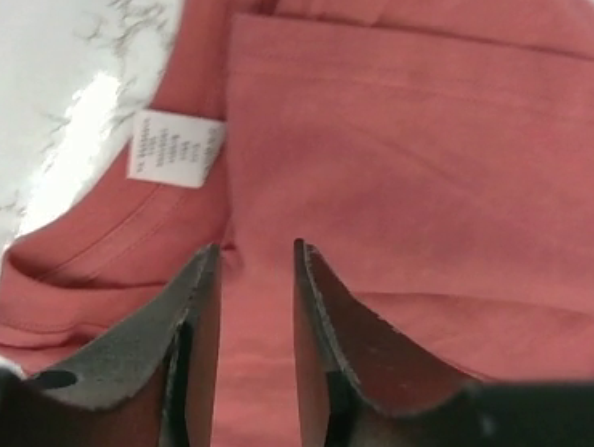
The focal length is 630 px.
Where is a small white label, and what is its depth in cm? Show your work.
Location: (175, 148)
Edge pixels: (131, 142), (215, 156)
Span in pixels = sqrt((215 - 131)^2 + (156 - 142)^2) = 85 px
True span: about 3.1 cm
Depth = focal length * true span / span in pixels = 630 * 3.1 / 85 = 23.0 cm
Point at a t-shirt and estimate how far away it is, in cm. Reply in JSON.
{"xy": [520, 184], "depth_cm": 25.5}
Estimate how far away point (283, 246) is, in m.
0.23
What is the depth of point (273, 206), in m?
0.23
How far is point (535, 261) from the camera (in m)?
0.26
